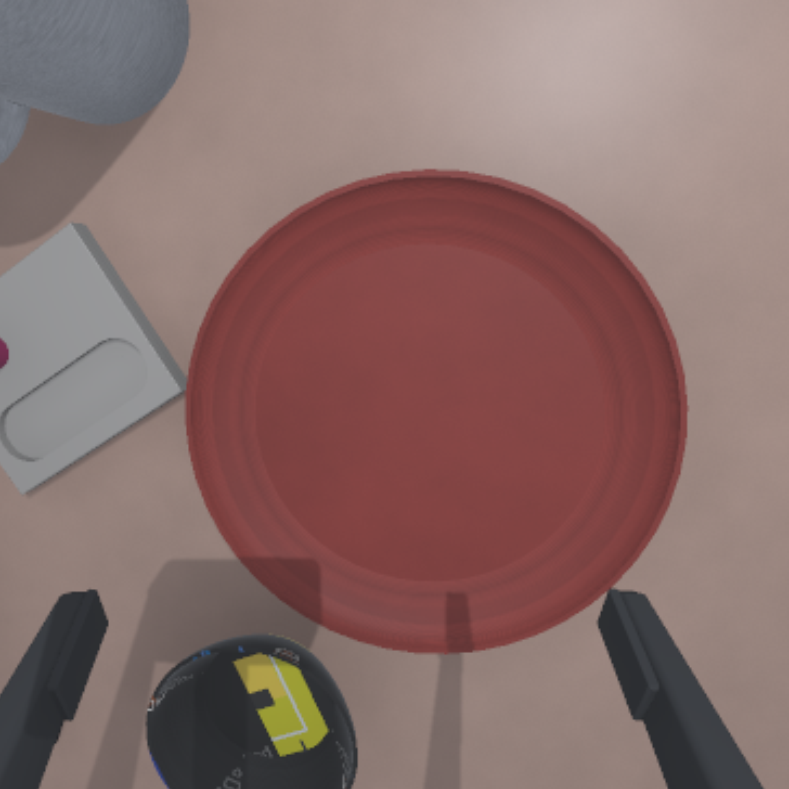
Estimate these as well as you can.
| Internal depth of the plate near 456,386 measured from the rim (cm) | 1.3 |
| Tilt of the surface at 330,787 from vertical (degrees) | 21 |
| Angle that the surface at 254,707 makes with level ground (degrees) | 0 |
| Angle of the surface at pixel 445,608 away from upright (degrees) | 67 |
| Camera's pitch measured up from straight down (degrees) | 12 |
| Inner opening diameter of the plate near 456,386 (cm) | 17.4 |
